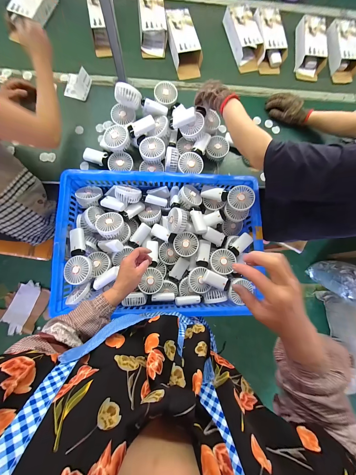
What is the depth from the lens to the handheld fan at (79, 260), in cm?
59.2
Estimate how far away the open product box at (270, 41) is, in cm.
76.9
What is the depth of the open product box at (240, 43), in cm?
75.9
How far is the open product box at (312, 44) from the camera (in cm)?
78.2
